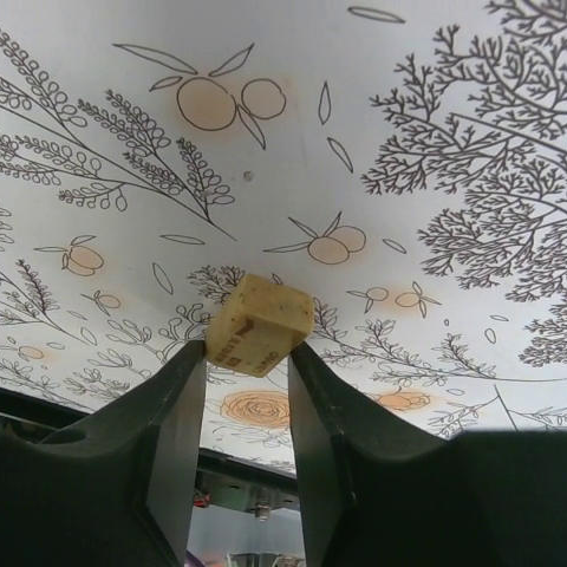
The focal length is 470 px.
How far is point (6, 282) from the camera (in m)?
0.140
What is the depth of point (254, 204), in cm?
10.7
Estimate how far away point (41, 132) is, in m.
0.096
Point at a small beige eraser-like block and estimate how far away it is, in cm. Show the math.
Position in the image: (265, 319)
Opposite edges: (218, 314), (301, 342)
Size in the image = √((301 − 218)² + (342 − 314)²) = 88 px
True size ≈ 2.5 cm
Distance = focal length × true size / size in the image = 470 × 2.5 / 88 = 13.4 cm
